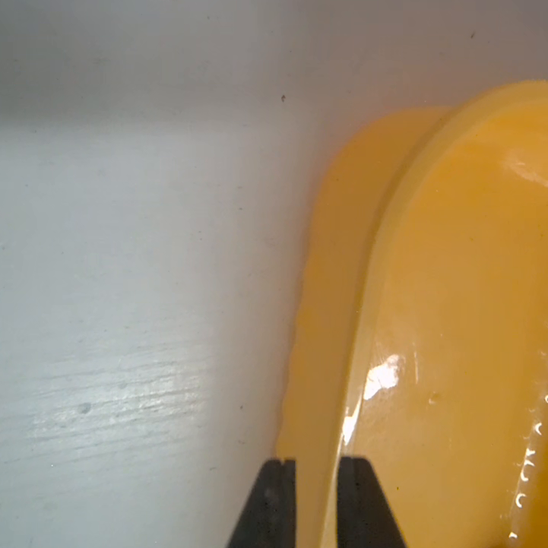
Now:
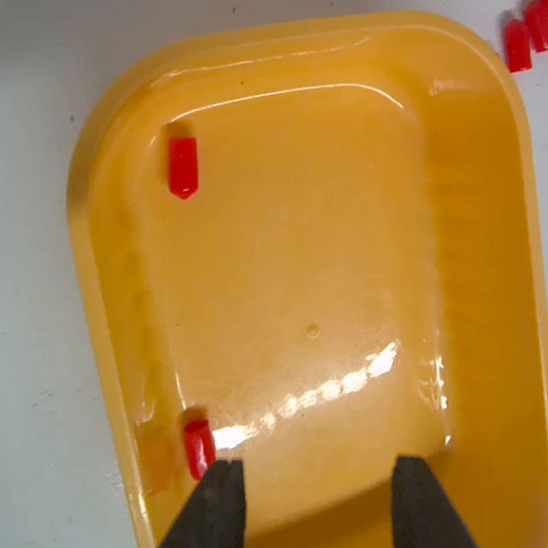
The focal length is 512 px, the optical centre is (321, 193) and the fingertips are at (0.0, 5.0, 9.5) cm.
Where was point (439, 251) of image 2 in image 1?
out of view
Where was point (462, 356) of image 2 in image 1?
out of view
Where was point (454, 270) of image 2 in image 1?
out of view
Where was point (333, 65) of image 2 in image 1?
out of view
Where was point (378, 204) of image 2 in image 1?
[529, 283]
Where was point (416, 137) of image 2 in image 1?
out of view
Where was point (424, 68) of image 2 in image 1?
out of view
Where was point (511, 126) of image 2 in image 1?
out of view
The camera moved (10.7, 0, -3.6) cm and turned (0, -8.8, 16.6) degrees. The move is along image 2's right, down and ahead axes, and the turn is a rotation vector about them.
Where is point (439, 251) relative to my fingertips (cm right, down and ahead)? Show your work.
In image 1: out of view, so can't triangulate
Estimated depth ~ 25.8 cm
Right of the camera ~ 5.9 cm
Down from the camera ~ 2.7 cm
From the fingertips = (right, down, depth) - fingertips = (5.9, 2.7, 25.8) - (0.0, 5.0, 9.5) = (5.9, -2.3, 16.3) cm
Would closing now pinch that exact spot? no
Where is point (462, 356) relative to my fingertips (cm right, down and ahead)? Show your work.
In image 1: out of view, so can't triangulate
Estimated depth ~ 26.1 cm
Right of the camera ~ 7.2 cm
Down from the camera ~ 7.8 cm
From the fingertips = (right, down, depth) - fingertips = (7.2, 7.8, 26.1) - (0.0, 5.0, 9.5) = (7.2, 2.8, 16.6) cm
Would closing now pinch that exact spot? no
